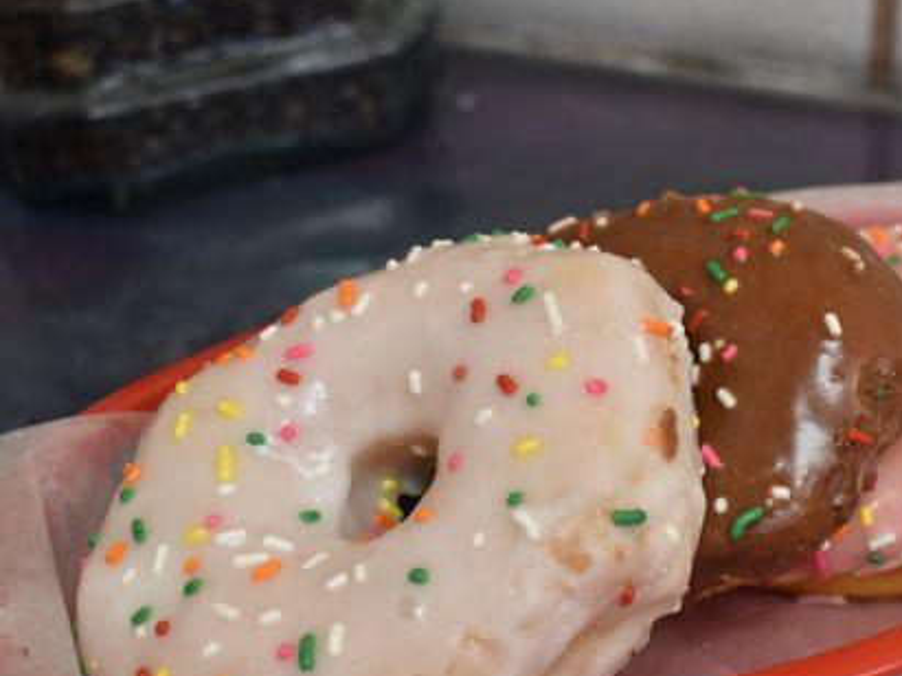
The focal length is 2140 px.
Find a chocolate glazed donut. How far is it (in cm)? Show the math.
Pixel: (778, 367)
Opposite edges: (738, 192), (817, 547)
Size in the image = √((817 - 738)² + (547 - 192)²) = 364 px
Real size ≈ 6.3 cm
Depth = focal length × real size / size in the image = 2140 × 6.3 / 364 = 37.0 cm
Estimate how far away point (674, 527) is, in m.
0.341
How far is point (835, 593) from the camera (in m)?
0.394
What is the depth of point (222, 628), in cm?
34.8
